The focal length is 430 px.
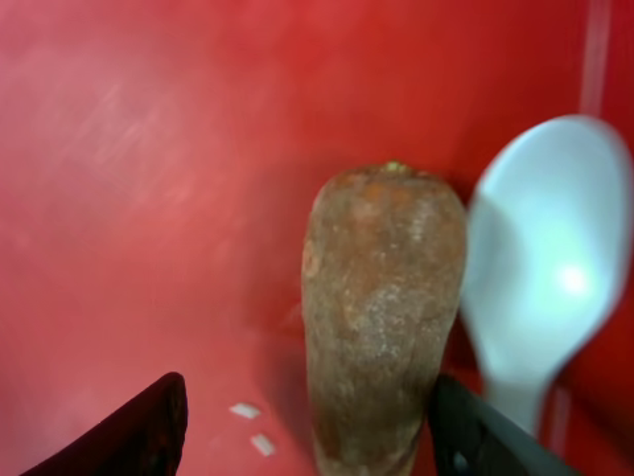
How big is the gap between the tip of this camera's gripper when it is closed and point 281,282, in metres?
0.031

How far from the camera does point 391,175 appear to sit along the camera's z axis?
87mm

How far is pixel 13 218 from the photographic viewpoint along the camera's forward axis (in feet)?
0.411

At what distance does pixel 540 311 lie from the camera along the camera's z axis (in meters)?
0.094

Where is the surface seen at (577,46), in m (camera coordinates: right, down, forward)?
(0.058, -0.043, 0.096)

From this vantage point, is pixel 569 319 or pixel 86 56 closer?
pixel 569 319

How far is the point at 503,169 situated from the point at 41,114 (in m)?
0.123

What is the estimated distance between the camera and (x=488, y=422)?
0.070 m

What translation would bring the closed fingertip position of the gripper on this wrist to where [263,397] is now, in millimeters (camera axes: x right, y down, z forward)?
(-13, 10, 25)

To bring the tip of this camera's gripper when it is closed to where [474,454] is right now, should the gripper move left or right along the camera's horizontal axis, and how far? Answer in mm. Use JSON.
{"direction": "right", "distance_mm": 29}

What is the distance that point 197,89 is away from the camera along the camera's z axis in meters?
0.111

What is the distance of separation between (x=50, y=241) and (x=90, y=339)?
3.1 centimetres

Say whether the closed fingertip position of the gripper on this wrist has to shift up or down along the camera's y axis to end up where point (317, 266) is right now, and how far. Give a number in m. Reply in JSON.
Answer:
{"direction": "up", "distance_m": 0.029}

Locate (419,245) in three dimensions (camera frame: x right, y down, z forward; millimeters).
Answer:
(19, 1, 81)

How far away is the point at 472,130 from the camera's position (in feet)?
0.334

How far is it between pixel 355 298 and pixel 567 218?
0.049m

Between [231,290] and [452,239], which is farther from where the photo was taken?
[231,290]

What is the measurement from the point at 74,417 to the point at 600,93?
0.549ft

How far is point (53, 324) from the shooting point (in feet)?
0.419

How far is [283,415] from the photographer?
4.70 inches

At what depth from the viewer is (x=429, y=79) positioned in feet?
0.334

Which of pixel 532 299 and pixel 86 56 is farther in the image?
pixel 86 56

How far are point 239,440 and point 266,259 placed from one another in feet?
0.177

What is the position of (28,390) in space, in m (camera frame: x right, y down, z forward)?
(-0.091, 0.048, 0.133)
